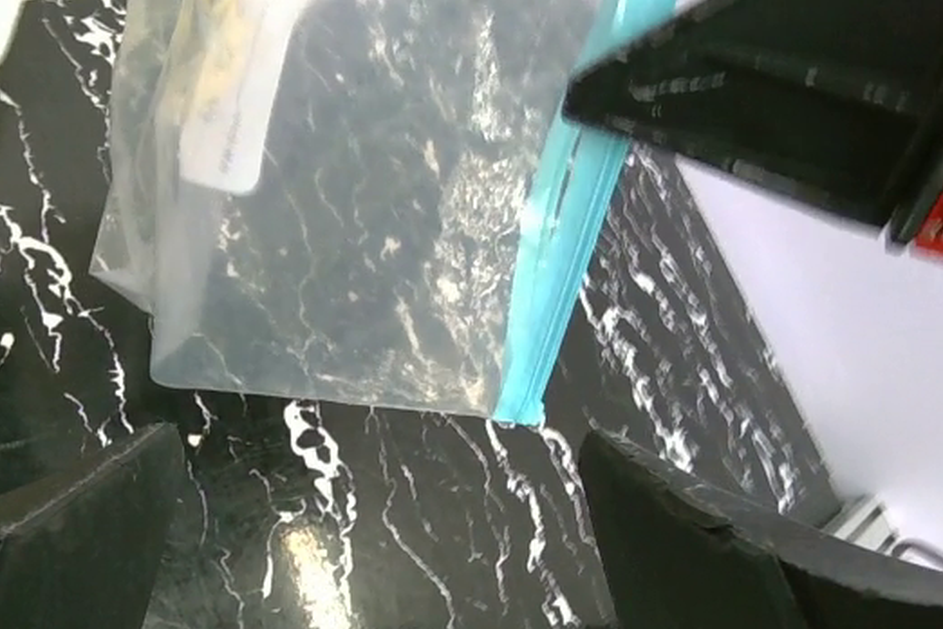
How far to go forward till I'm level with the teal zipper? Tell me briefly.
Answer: Looks like 9 cm.
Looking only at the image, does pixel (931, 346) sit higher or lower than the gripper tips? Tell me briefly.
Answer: In the image, pixel (931, 346) appears higher than the gripper tips.
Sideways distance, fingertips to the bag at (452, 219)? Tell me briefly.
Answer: Approximately 2 cm to the right.
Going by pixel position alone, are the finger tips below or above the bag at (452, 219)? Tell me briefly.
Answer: The finger tips appear below the bag at (452, 219) in the picture.
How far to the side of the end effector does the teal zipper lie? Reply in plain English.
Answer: 6 cm to the right to line up with the teal zipper.
